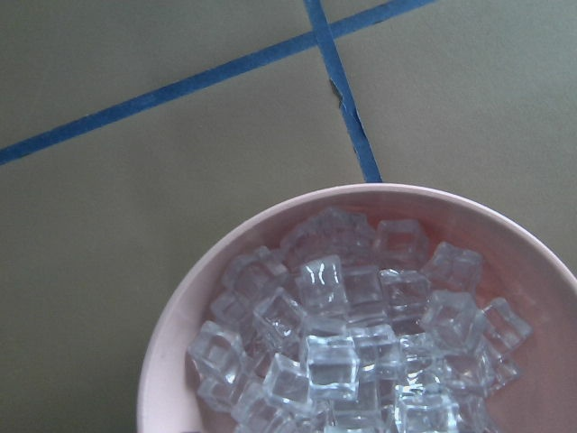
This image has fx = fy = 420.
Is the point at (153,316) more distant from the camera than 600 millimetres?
no
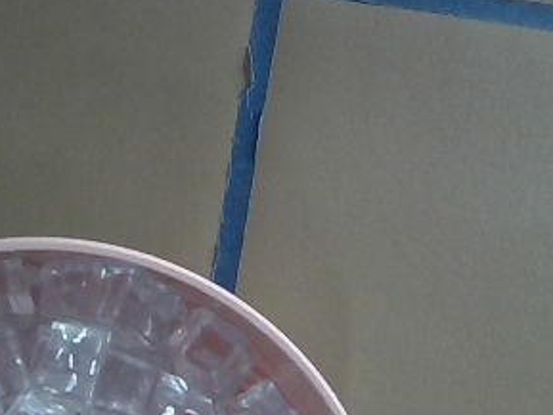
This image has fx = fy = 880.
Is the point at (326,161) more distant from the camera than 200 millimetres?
yes
